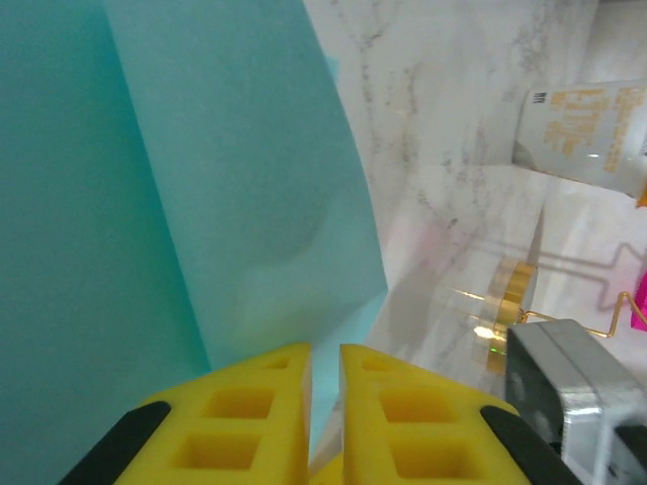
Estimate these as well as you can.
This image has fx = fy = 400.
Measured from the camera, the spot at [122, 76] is 0.065m away.
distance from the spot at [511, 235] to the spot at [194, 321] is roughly 0.395m
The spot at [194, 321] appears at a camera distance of 0.090m.
